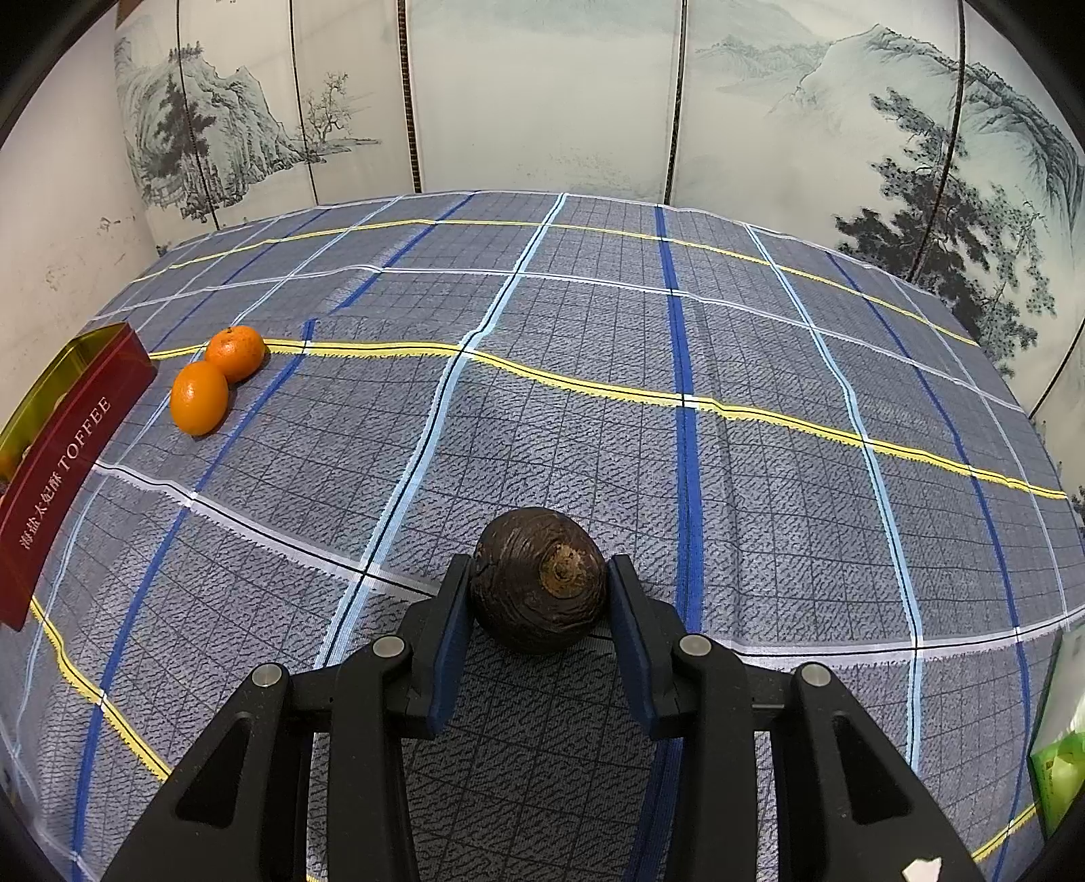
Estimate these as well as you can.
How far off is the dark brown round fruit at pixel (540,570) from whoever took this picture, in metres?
around 0.10 metres
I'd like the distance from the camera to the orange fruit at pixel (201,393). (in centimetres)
around 15 centimetres
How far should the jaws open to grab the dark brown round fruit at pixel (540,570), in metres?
around 0.03 metres
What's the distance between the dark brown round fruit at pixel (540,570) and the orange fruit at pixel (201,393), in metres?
around 0.19 metres
